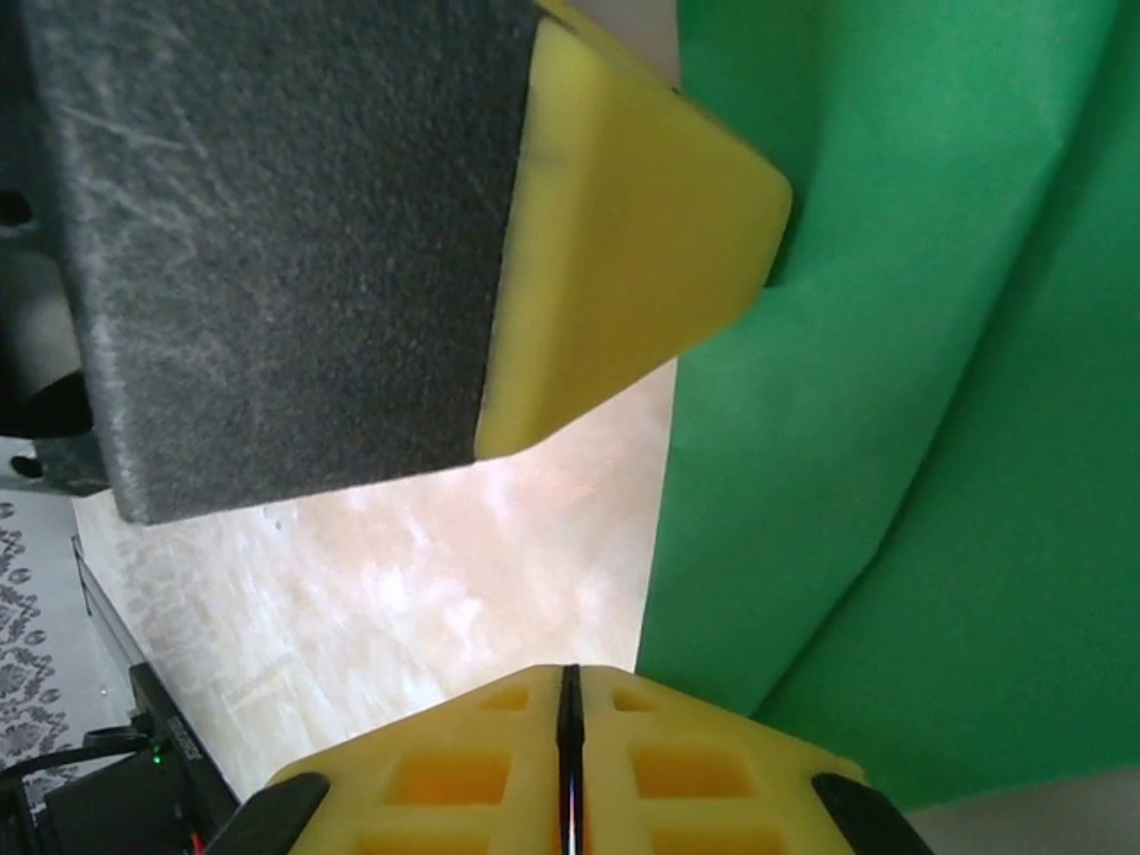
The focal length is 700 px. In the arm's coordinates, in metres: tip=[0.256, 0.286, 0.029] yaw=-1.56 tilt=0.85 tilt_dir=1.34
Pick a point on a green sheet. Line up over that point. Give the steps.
Green sheet: at (896, 565)
Where the gripper would land: (649, 656)
Gap right in the image ≈ 0.032 m
Gap up in the image ≈ 0.026 m
Image right, in the arm's axes = (cos(yaw), sin(yaw)) = (cos(-1.56), sin(-1.56)) = (0.011, -1.000)
Image up, in the arm's axes = (-sin(yaw), cos(yaw)) = (1.000, 0.011)
Move = gap right × image right + gap up × image up = 0.032 × (0.011, -1.000) + 0.026 × (1.000, 0.011) = (0.026, -0.032) m
Goal = tip + move = (0.256, 0.286) + (0.026, -0.032) = (0.282, 0.254) m
Length of the move = √(0.026² + (-0.032)²) = 0.041 m
Already lined up (within 0.02 m)? 0.041 ≥ 0.02, so no
